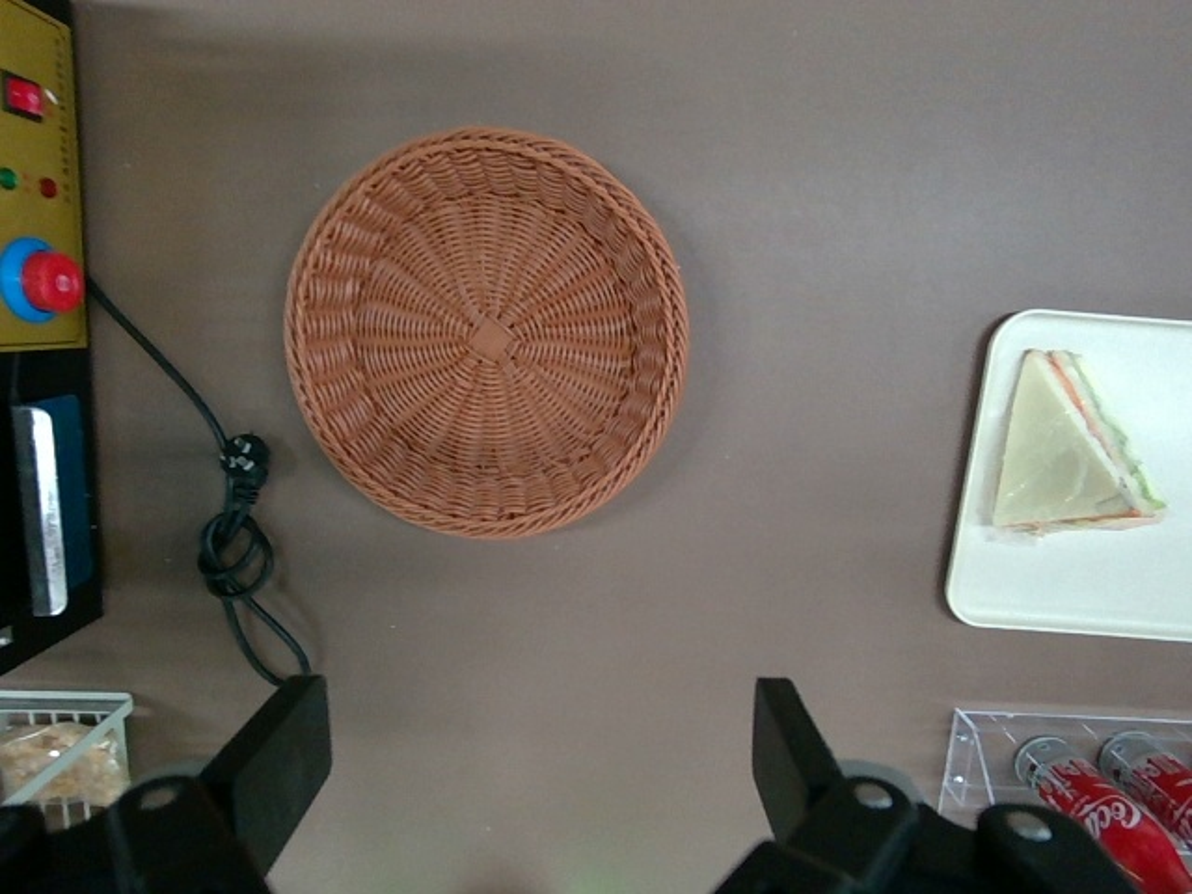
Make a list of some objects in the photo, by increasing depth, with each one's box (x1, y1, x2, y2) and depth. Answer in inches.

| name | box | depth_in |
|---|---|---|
| yellow control box | [0, 0, 88, 352] | 19.6 |
| round wicker basket | [285, 129, 687, 538] | 22.2 |
| red soda can | [1015, 738, 1192, 894] | 22.8 |
| sandwich | [993, 350, 1164, 535] | 23.0 |
| white rectangular plate | [946, 309, 1192, 641] | 23.9 |
| packaged bread | [0, 723, 129, 806] | 24.5 |
| white plastic basket | [0, 691, 134, 831] | 24.6 |
| clear plastic tray | [937, 710, 1192, 827] | 25.0 |

